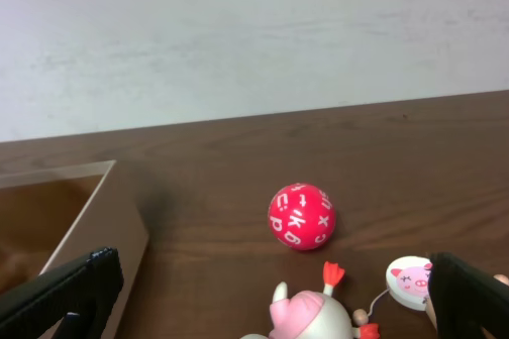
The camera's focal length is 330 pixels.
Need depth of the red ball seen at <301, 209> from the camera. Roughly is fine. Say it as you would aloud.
Eleven inches
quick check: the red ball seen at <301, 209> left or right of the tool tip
Right
